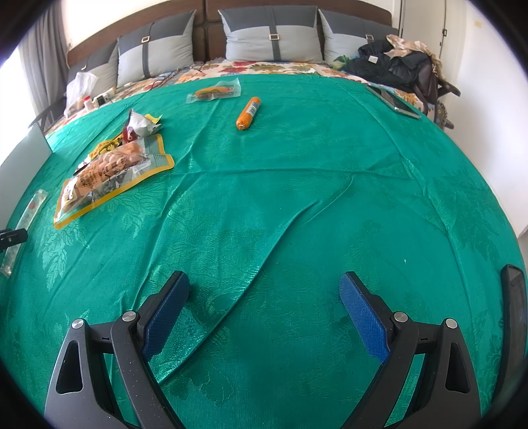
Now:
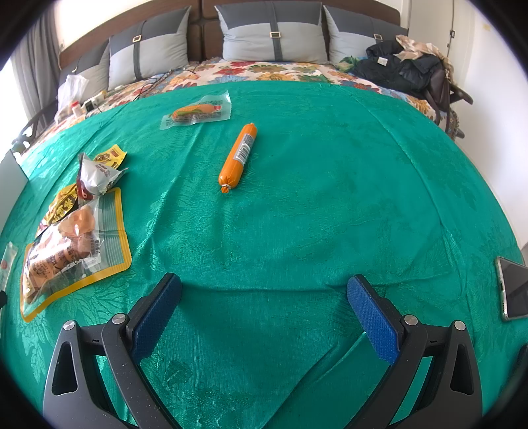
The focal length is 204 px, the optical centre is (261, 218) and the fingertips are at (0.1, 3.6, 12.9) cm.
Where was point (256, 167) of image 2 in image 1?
[260, 120]
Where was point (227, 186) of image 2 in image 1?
[242, 126]
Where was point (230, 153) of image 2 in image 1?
[243, 110]
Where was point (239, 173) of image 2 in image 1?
[249, 120]
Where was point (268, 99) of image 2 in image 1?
[268, 85]
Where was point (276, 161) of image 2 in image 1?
[274, 117]
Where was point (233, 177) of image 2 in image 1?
[246, 121]
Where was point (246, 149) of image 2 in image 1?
[253, 109]
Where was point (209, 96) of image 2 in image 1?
[223, 81]
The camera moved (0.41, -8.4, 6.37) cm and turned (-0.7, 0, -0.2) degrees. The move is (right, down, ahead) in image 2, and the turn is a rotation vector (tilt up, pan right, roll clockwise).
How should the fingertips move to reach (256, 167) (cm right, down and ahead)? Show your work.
Match in image 1: (260, 120)
Lens distortion: too large to triangulate
Depth by eye ~ 17.3 cm
Right of the camera = (x - centre x) * depth / focal length = (256 - 261) * 17.3 / 204 = -0.4 cm
Down from the camera = (y - centre y) * depth / focal length = (167 - 218) * 17.3 / 204 = -4.3 cm
From the fingertips = (right, down, depth) - fingertips = (-0.4, -4.3, 17.3) - (0.1, 3.6, 12.9) = (-0.5, -7.9, 4.4) cm
Between the fingers? no
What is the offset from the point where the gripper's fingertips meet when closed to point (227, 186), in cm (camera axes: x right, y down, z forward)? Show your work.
Match in image 1: (242, 126)
Lens distortion: too large to triangulate
Depth by eye ~ 15.0 cm
Right of the camera = (x - centre x) * depth / focal length = (227 - 261) * 15.0 / 204 = -2.5 cm
Down from the camera = (y - centre y) * depth / focal length = (186 - 218) * 15.0 / 204 = -2.4 cm
From the fingertips = (right, down, depth) - fingertips = (-2.5, -2.4, 15.0) - (0.1, 3.6, 12.9) = (-2.6, -6.0, 2.1) cm
Between the fingers? no
